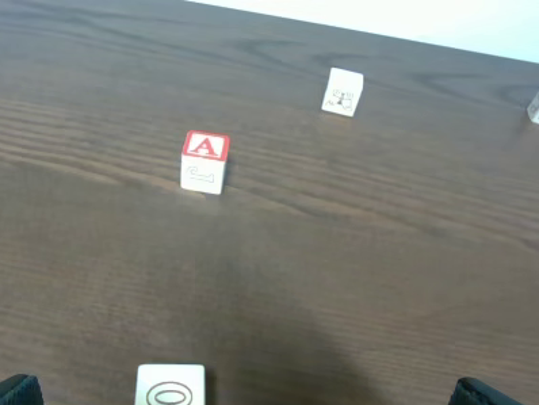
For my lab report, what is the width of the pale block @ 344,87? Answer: 2.9 cm
